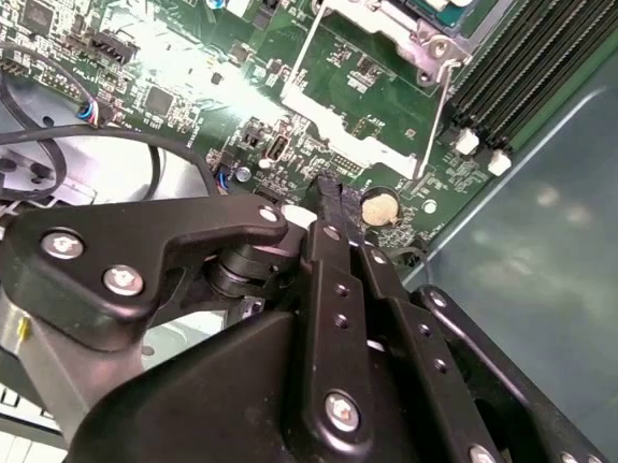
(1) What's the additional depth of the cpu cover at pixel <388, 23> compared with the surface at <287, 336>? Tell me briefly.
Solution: Roughly 3.7 inches.
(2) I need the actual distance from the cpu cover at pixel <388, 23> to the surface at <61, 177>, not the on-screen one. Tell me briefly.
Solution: About 6.7 inches apart.
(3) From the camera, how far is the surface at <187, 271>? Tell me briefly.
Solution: Close to 3.9 inches.
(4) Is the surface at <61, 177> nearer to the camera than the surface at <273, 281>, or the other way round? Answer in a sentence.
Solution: Pretty sure it's the surface at <273, 281>.
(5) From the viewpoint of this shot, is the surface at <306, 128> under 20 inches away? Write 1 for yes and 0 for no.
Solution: 1
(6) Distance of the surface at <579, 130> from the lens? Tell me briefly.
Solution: About 7.5 inches.
